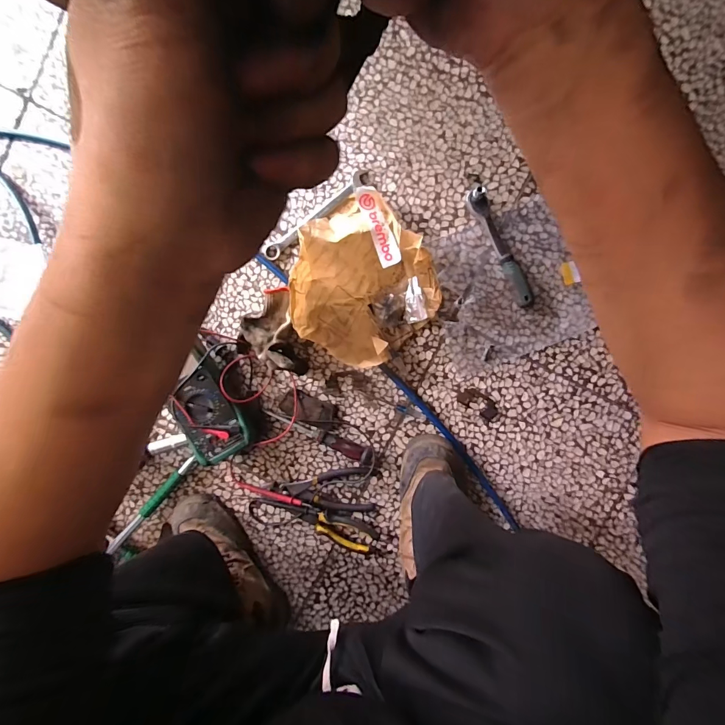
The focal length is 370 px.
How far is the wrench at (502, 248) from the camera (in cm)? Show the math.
Edges: (472, 189), (528, 307)
Physical size across the view ~ 21.1 cm
Size in the image = sqrt((528 - 472)**2 + (307 - 189)**2) = 131 px
Depth = focal length * physical size / size in the image = 370 * 21.1 / 131 = 59.6 cm
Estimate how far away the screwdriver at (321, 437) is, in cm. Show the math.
Edges: (266, 409), (377, 462)
Physical size across the view ~ 21.0 cm
Size in the image = sqrt((377 - 266)**2 + (462 - 409)**2) = 123 px
Depth = focal length * physical size / size in the image = 370 * 21.0 / 123 = 63.2 cm
